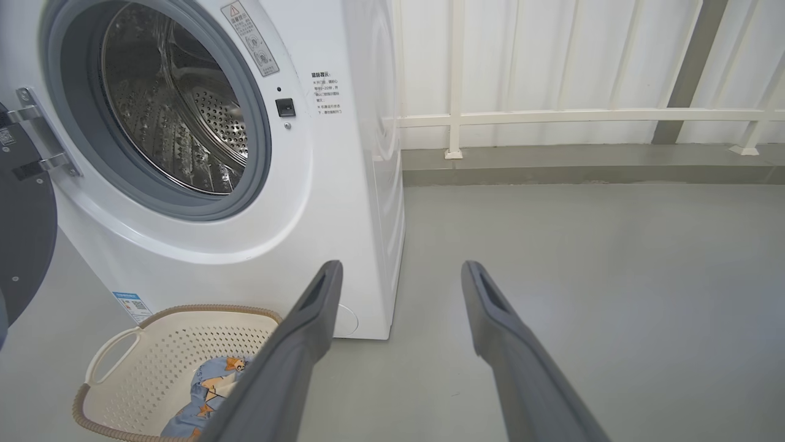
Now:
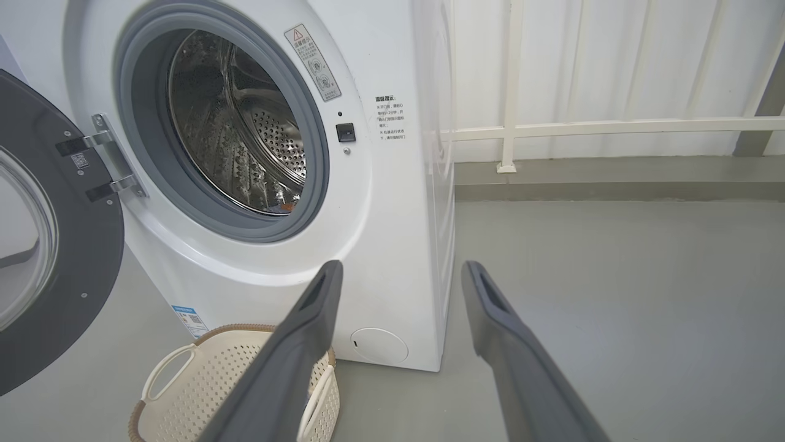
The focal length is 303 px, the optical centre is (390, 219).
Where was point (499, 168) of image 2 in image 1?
[447, 154]
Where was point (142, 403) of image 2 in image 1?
[86, 386]
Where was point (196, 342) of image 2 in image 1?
[141, 325]
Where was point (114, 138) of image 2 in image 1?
[42, 114]
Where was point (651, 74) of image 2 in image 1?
[580, 67]
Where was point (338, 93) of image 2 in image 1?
[276, 69]
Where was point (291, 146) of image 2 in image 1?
[236, 127]
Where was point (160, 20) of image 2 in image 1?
out of view
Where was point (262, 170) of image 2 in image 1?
[206, 152]
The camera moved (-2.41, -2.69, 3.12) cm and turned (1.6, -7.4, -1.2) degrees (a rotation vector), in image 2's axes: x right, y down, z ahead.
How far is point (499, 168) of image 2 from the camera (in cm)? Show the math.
Match in image 1: (447, 154)
Lens distortion: small
Corrected for the turn = (447, 154) rotated by (-1.6, 7.4, 1.2) degrees = (490, 162)
Disparity in x = 490 - 499 = -9 px, too small to triangulate
Depth ≈ 108.0 cm
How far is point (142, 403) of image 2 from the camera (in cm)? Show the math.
Match in image 1: (86, 386)
Lens distortion: too large to triangulate
Depth ≈ 42.8 cm
